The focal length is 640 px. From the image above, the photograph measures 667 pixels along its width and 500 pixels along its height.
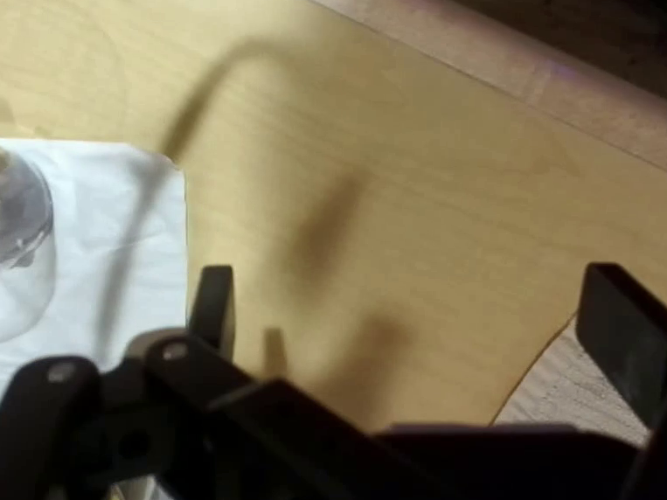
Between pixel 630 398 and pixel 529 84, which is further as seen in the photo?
pixel 529 84

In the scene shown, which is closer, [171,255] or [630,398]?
[630,398]

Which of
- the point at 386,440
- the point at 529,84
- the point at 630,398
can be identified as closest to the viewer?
the point at 386,440

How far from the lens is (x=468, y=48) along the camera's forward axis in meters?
0.280

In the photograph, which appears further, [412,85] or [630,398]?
[412,85]

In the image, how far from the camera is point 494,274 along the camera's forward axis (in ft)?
0.931

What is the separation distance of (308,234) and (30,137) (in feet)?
0.499

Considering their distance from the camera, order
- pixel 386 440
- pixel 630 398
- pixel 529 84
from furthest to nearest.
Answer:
pixel 529 84 > pixel 630 398 > pixel 386 440

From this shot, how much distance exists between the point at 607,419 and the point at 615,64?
35.40 inches

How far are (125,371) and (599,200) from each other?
8.81 inches

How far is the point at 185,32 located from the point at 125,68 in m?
0.035

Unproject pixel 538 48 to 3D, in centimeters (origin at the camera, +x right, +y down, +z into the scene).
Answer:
(8.8, -8.7, 27.9)

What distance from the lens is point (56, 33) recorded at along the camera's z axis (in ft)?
1.003

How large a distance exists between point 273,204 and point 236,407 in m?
0.211

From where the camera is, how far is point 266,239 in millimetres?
299

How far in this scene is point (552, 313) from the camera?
0.926ft

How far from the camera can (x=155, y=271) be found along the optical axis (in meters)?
0.311

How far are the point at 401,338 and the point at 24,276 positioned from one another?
0.195m

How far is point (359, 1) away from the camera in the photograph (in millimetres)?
284

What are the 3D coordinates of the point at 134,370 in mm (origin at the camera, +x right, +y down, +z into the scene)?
(-36, 22, 115)

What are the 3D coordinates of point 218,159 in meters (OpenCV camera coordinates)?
(-0.055, -0.043, 0.301)

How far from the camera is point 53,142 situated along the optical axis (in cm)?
31.2

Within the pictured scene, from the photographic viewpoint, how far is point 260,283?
302 mm
